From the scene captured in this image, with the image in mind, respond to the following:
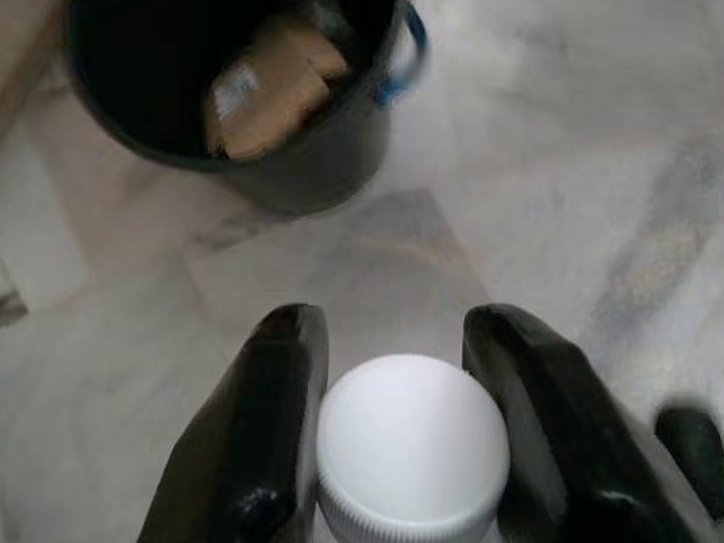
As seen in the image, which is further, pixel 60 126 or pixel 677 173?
pixel 60 126

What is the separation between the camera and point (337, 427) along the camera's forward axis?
0.238 feet

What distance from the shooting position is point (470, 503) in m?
0.068

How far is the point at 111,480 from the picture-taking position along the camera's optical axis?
0.729 metres

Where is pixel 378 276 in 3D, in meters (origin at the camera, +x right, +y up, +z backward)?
(0.021, -0.006, -0.686)

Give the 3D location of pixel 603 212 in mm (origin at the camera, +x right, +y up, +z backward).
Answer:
(293, 71, -664)

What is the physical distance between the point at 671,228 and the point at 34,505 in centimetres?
92.5

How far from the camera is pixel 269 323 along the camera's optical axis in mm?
79

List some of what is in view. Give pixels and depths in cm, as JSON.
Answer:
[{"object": "bin", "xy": [228, 83], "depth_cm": 62.5}, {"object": "white cap", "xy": [414, 453], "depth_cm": 7.1}]

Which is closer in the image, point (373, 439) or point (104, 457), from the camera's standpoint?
point (373, 439)

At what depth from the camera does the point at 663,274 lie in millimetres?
644

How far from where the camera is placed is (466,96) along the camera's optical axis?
2.320ft

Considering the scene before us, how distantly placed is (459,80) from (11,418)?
0.782m

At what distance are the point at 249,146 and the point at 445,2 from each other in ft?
1.304

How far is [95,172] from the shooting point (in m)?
0.799

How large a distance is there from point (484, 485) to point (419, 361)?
22 millimetres

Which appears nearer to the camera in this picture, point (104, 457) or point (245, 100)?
point (245, 100)

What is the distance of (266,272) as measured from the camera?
2.333 ft
